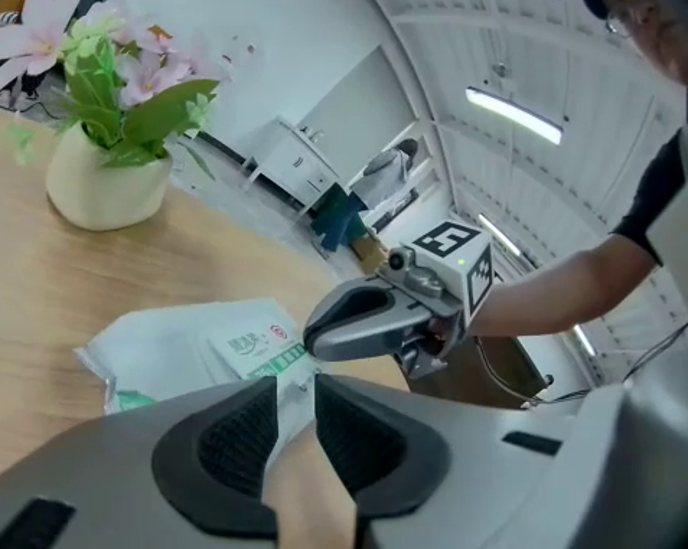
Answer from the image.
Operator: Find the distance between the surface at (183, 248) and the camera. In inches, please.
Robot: 8.2 inches.
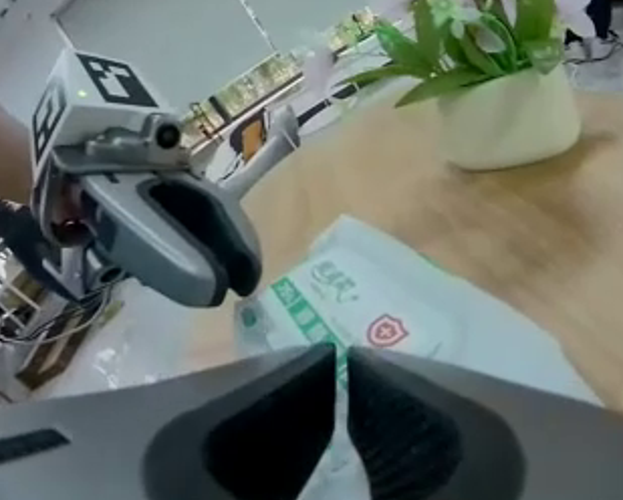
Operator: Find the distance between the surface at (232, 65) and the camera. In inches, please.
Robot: 107.9 inches.
